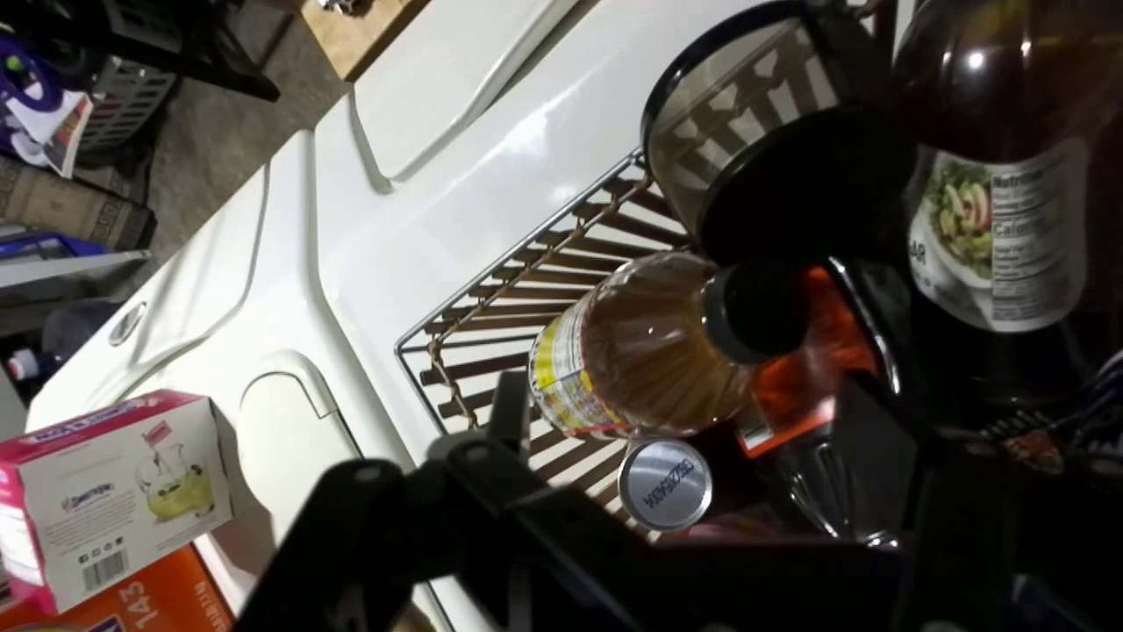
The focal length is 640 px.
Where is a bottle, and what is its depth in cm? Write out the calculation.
Location: (649, 356)
Edges: (666, 253), (670, 434)
Size in the image = √((670 − 666)² + (434 − 253)²) = 181 px
True size ≈ 6.1 cm
Depth = focal length × true size / size in the image = 640 × 6.1 / 181 = 21.6 cm
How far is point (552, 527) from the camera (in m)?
0.090
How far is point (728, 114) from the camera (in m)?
0.213
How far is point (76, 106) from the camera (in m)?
1.626
